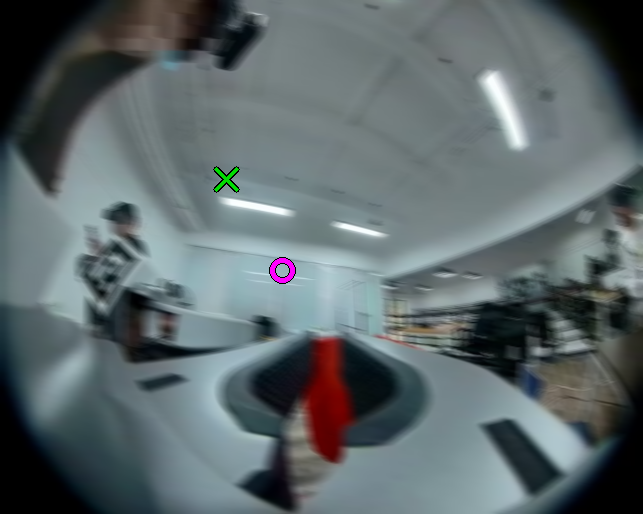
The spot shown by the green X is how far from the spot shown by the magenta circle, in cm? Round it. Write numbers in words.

Two hundred forty-nine centimetres

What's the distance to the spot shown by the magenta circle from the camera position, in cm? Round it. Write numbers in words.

Three hundred sixty-seven centimetres

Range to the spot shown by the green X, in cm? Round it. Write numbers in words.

Two hundred seventy-seven centimetres

